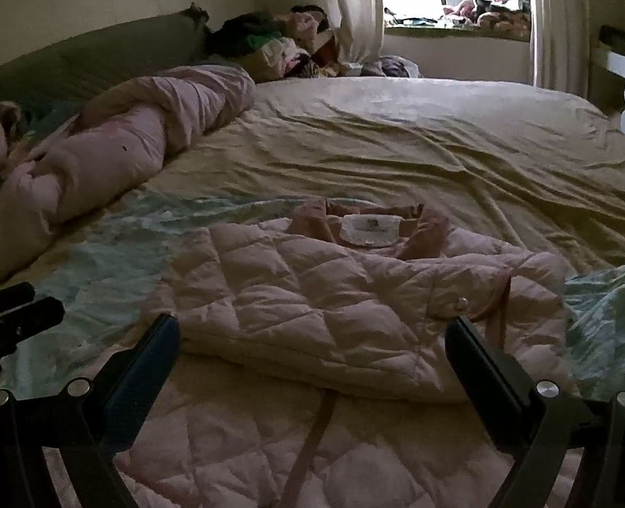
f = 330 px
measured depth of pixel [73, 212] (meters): 0.70
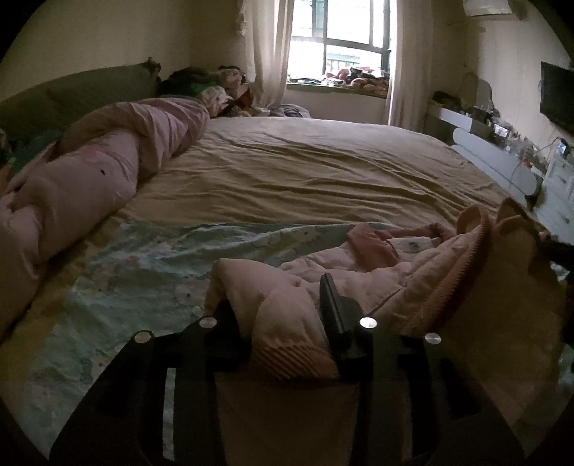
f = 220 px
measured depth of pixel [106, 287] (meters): 0.29
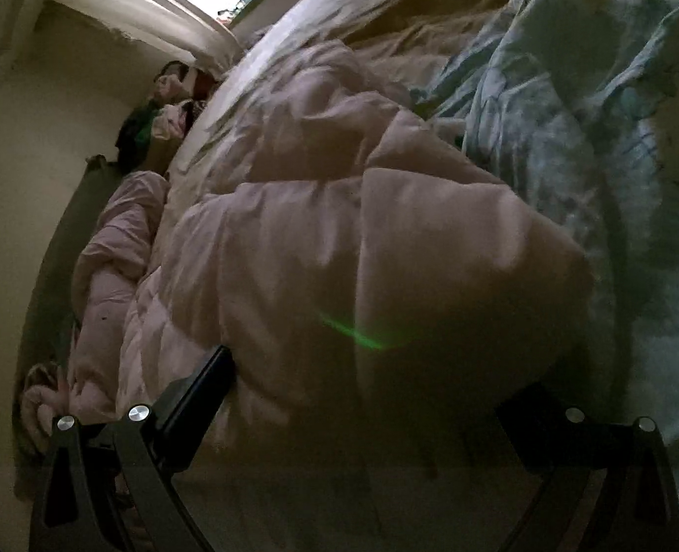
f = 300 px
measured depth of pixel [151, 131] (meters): 1.47
